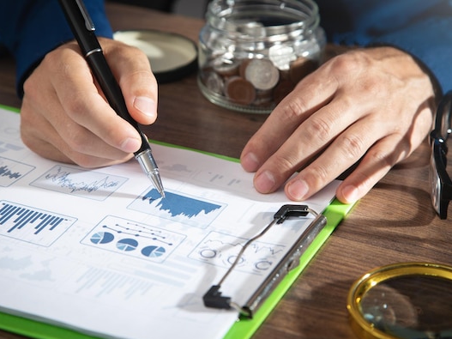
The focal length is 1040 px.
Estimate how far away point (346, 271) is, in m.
0.770
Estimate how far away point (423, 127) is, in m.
0.943
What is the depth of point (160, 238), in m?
0.788
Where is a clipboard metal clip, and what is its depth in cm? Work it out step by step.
Location: (277, 271)
Endpoints: (225, 308), (316, 212)
Apparent span = √((316 − 225)² + (308 − 212)²) = 132 px
Physical span ≈ 9.5 cm
Distance from the camera = focal length × physical span ÷ apparent span = 1040 × 9.5 ÷ 132 = 74.8 cm
